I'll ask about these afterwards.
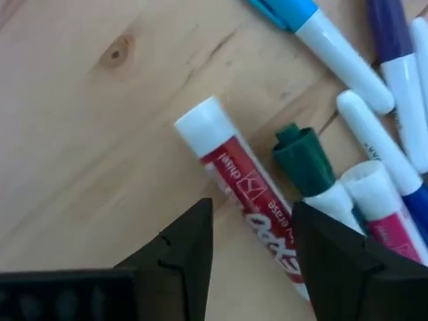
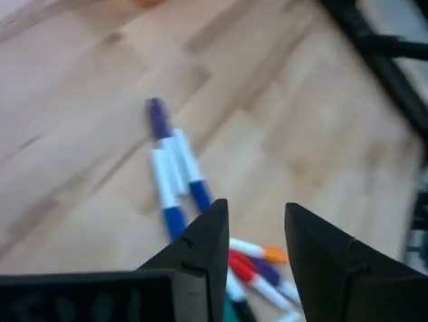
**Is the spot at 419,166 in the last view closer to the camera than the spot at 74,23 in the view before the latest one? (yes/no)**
no

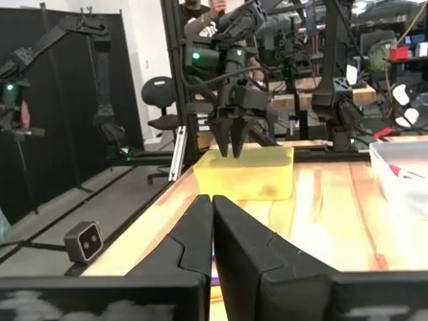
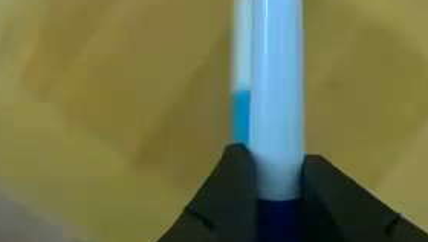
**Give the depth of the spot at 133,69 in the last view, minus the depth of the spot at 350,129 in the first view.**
96 mm

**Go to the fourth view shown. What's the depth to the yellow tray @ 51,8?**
~207 mm

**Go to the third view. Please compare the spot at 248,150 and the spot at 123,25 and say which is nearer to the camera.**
the spot at 248,150

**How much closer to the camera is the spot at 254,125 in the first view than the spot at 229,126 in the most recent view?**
101 mm

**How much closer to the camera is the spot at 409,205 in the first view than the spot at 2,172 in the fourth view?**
106 mm

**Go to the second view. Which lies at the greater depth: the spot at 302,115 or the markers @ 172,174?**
the spot at 302,115

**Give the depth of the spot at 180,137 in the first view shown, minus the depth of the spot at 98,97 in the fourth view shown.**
-100 mm

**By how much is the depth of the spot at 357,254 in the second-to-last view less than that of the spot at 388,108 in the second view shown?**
74 mm

